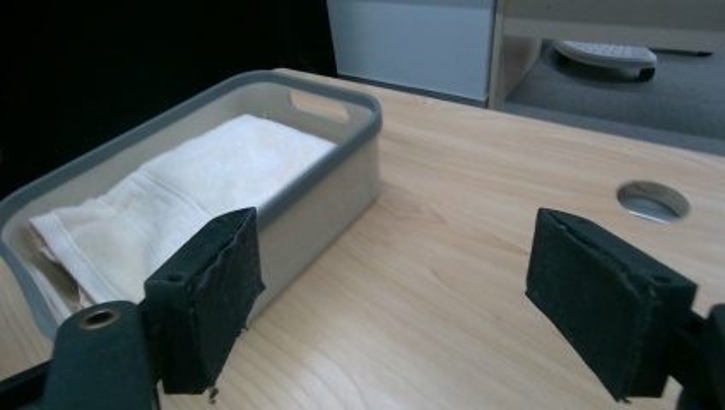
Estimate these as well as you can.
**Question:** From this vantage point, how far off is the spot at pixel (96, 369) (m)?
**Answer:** 0.049 meters

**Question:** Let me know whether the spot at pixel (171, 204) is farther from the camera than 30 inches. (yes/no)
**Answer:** No

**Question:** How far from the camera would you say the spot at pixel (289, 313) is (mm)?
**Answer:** 273 millimeters

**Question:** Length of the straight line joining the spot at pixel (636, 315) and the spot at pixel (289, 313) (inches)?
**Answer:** 9.5 inches

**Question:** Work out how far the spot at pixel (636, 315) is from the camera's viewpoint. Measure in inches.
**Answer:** 2.4 inches

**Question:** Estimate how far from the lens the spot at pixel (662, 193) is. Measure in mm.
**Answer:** 306 millimeters

